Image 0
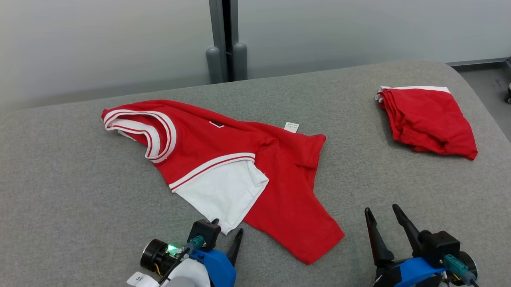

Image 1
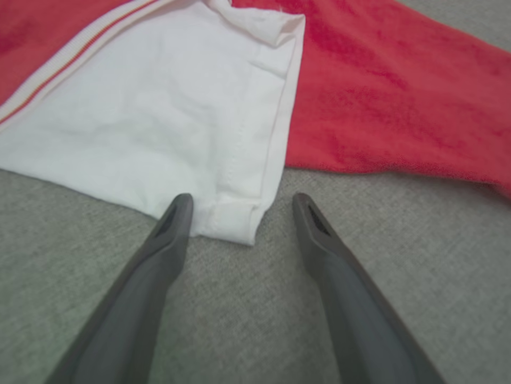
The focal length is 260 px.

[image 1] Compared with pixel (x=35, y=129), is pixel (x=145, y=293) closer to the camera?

yes

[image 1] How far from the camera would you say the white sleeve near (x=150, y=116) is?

around 11.1 cm

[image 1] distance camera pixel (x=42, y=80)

around 11.4 cm

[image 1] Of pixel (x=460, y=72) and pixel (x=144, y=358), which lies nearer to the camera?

pixel (x=144, y=358)

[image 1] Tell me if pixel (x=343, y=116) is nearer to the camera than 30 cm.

yes

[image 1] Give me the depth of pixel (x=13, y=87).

around 11.4 cm

